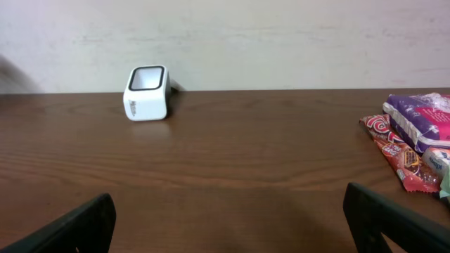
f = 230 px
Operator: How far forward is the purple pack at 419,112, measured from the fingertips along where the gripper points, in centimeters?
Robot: The approach-axis offset between the TCP and the purple pack at 419,112 is 25.9 centimeters.
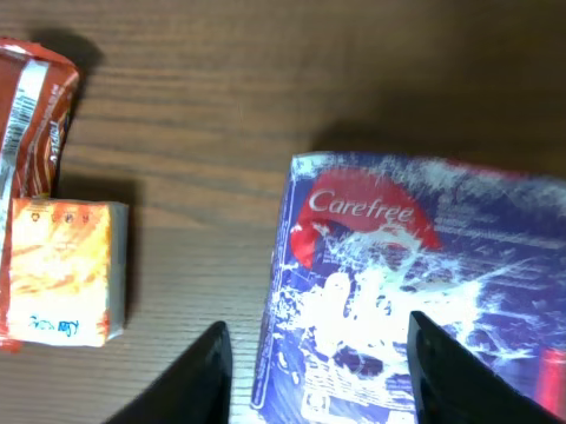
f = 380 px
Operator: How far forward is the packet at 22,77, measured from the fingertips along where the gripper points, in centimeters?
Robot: The approach-axis offset between the TCP and the packet at 22,77 is 13.1 centimeters.
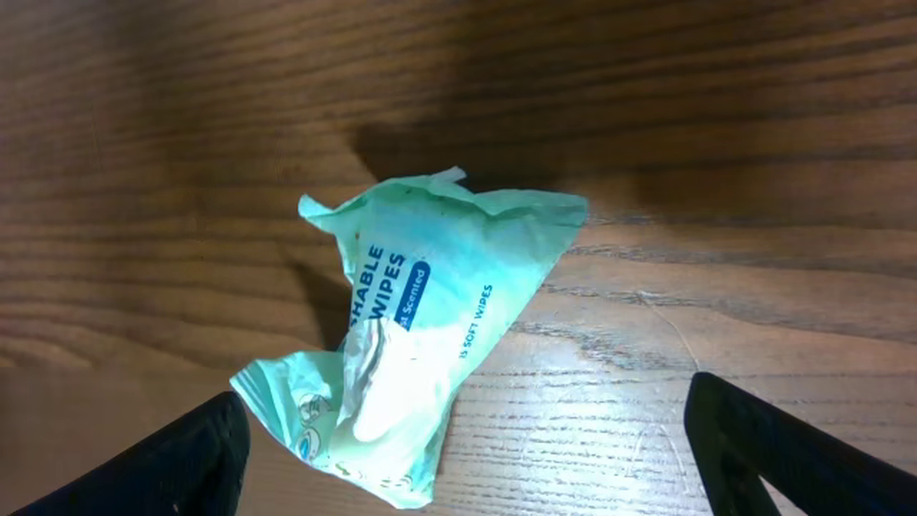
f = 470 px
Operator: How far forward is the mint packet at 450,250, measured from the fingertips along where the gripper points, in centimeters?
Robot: The approach-axis offset between the TCP and the mint packet at 450,250 is 3.8 centimeters.
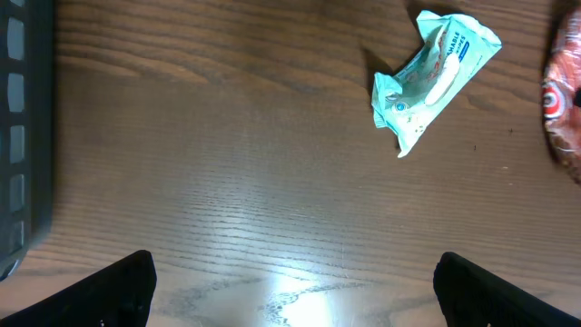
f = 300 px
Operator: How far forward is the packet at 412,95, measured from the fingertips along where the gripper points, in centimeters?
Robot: The approach-axis offset between the TCP and the packet at 412,95 is 16.9 centimeters.
